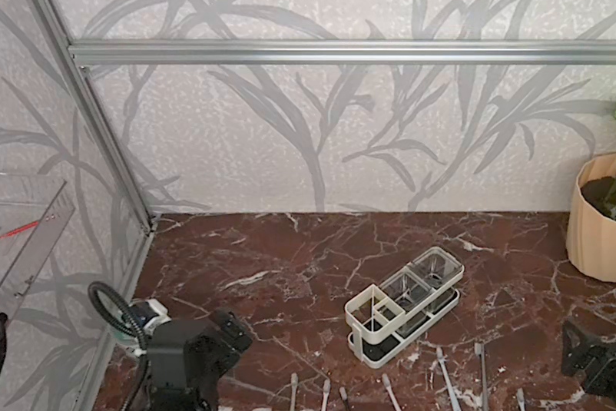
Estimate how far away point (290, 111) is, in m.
1.078
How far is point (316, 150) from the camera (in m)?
1.146
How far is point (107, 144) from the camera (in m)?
1.081
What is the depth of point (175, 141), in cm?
112.5
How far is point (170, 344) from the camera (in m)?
0.613
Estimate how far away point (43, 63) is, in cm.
92.5
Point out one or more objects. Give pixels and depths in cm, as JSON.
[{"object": "peach ribbed flower pot", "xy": [600, 243], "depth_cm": 102.4}]
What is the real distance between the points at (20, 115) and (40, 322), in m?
0.327
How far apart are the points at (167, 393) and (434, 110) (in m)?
0.715
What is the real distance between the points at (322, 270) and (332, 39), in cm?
43.7
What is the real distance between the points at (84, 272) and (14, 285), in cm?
40.4
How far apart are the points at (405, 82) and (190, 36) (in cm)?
37.9
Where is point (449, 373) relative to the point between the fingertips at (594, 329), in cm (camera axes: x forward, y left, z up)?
18.7, 18.5, -9.9
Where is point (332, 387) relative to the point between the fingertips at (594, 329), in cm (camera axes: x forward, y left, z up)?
16.5, 38.8, -11.8
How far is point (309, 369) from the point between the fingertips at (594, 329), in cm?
48.2
